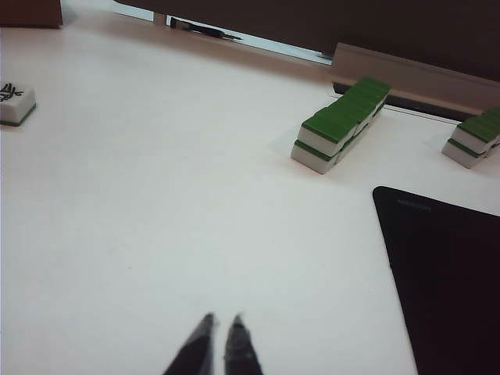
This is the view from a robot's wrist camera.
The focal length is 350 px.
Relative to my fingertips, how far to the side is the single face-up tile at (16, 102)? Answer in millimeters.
209 millimeters to the left

